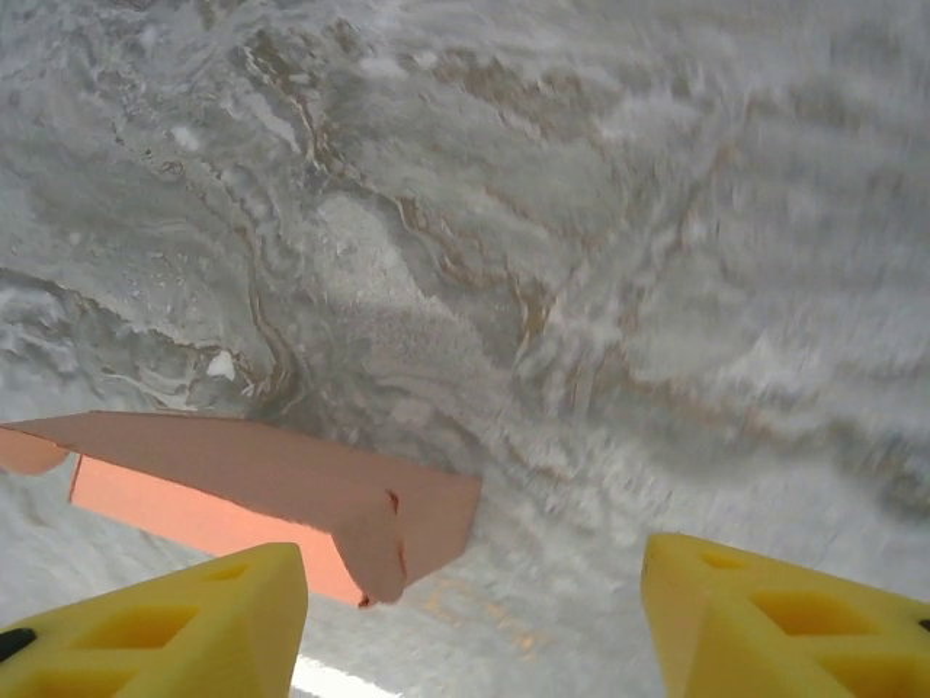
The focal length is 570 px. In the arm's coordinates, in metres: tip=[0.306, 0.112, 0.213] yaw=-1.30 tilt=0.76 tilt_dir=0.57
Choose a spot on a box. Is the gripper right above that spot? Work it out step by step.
Box: pixel (262, 487)
Going straight down, the gripper lands at: (581, 528)
Offset right in the image ~ -0.094 m
Offset up in the image ~ 0.017 m
Image right, in the arm's axes = (cos(yaw), sin(yaw)) = (cos(-1.30), sin(-1.30)) = (0.267, -0.964)
Image up, in the arm's axes = (-sin(yaw), cos(yaw)) = (0.964, 0.267)
Move = offset right * image right + offset up * image up = -0.094 * (0.267, -0.964) + 0.017 * (0.964, 0.267) = (-0.009, 0.095) m
Goal = tip + move = (0.306, 0.112) + (-0.009, 0.095) = (0.297, 0.207) m
Length of the move = sqrt((-0.009)**2 + 0.095**2) = 0.095 m
Lined up (within 0.02 m)? 0.095 >= 0.02, so no
